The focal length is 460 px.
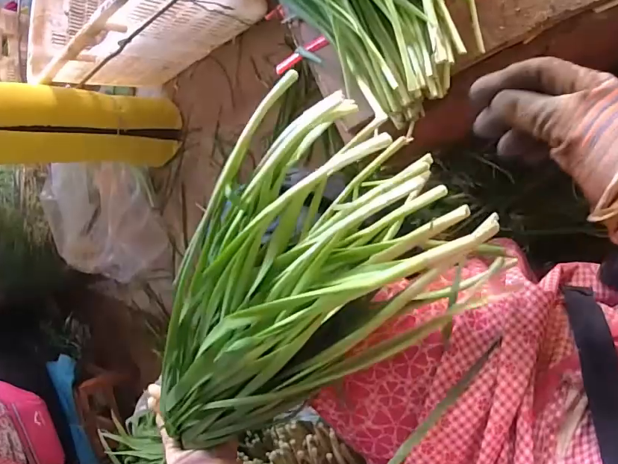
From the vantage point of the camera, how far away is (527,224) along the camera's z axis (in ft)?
1.75

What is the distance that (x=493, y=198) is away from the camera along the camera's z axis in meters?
0.57

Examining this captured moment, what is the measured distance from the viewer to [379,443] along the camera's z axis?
336 mm

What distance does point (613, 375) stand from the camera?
0.858 feet

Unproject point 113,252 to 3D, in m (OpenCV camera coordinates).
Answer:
(-0.489, 0.047, 1.065)

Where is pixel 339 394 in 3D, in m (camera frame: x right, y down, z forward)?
(0.020, 0.124, 0.336)

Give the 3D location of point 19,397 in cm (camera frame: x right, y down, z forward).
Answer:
(-74.8, 39.2, 93.1)

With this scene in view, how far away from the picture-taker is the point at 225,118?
97.2cm

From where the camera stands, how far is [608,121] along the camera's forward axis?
8.37 inches

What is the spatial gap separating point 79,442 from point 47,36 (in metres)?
1.00

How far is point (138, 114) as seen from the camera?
0.93 metres

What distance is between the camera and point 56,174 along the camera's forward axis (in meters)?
1.00

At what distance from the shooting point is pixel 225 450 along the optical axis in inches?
14.90
